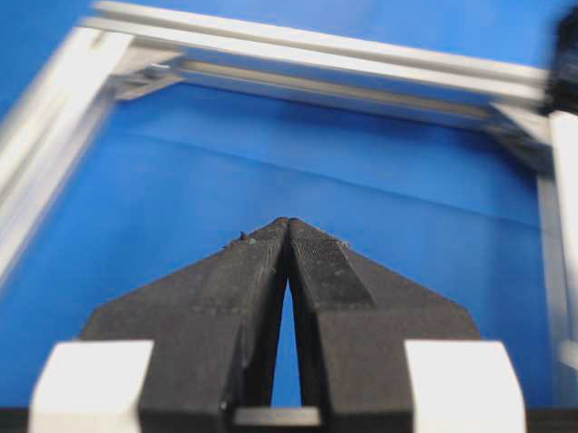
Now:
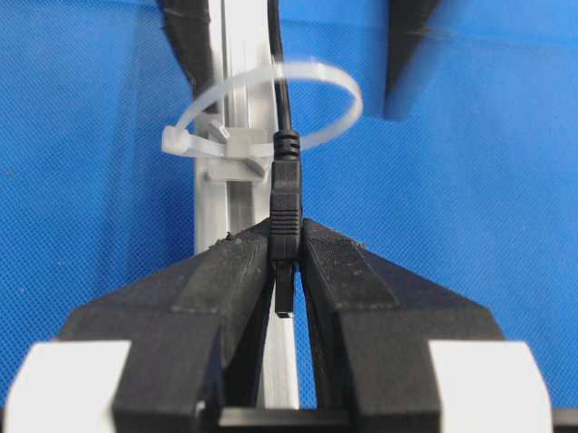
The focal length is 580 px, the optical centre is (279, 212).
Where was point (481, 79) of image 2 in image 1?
out of view
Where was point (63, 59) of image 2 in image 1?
[428, 255]
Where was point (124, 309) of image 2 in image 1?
on the gripper
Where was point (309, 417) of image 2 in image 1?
on the gripper
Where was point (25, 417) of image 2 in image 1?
on the gripper
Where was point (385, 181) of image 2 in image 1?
out of view
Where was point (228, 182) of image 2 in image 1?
out of view
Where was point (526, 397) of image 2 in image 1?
on the gripper
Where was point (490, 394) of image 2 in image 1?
on the gripper
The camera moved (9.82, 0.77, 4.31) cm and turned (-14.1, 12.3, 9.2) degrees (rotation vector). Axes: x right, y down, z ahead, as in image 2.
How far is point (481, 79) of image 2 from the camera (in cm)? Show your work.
In image 1: out of view, so can't triangulate
Estimated depth ≈ 27.1 cm
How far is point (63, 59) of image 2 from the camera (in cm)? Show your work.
In image 1: (428, 255)
Lens distortion: small
With the camera's turn undone = (428, 255) rotated by (14.1, -12.3, -9.2) degrees = (295, 98)
Disparity in x = 295 − 63 = 232 px
Pixels from centre = 295 − 279 = 16 px
Depth = (focal length × move right − pixels from centre × move ahead) / disparity = (580 × 9.82 − 16 × 4.31) / 232 = (5695.6 − 68.96) / 232 = 5626.64 / 232 = 24.3 cm
